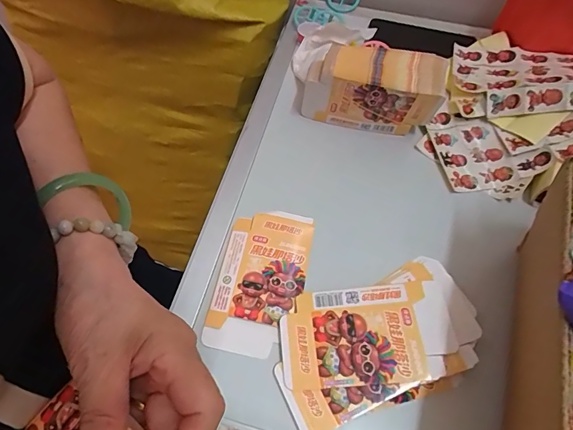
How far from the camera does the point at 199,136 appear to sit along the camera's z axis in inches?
28.67

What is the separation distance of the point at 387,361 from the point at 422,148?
267 millimetres

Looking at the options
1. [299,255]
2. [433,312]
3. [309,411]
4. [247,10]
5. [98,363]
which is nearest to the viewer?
[98,363]

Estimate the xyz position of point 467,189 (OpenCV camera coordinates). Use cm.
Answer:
(20.5, -2.9, 45.7)

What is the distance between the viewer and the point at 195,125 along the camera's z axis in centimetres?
71.3

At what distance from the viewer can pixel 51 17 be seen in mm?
615

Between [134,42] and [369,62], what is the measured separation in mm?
396

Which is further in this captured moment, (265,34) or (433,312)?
(265,34)

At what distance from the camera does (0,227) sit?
268 mm

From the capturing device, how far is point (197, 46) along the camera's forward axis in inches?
23.31

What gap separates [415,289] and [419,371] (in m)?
0.071

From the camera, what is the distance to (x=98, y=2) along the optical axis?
1.903ft

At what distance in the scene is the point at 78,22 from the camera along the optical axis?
61.2 cm

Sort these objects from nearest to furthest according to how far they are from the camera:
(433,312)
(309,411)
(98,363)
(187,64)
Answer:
1. (98,363)
2. (309,411)
3. (433,312)
4. (187,64)

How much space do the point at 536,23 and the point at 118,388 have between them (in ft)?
1.913

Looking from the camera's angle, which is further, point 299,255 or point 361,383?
point 299,255

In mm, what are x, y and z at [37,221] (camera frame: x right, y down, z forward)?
(-184, 5, 277)

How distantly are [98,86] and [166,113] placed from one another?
131mm

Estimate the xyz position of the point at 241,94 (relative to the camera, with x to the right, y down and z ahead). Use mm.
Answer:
(-76, -204, 655)

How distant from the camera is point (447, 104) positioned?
503 mm

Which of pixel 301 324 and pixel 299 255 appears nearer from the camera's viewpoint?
pixel 301 324

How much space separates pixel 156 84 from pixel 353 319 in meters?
0.534

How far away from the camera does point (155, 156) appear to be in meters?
0.788
